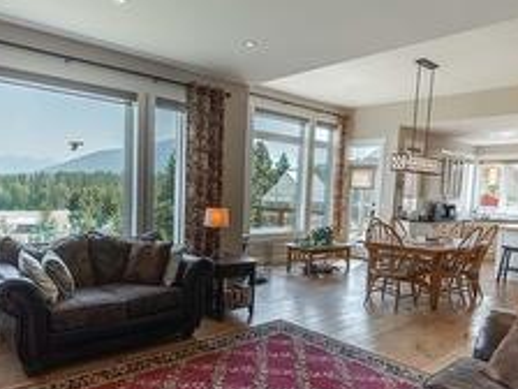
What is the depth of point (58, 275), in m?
3.182
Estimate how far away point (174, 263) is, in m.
3.684
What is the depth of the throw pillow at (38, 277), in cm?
299.4
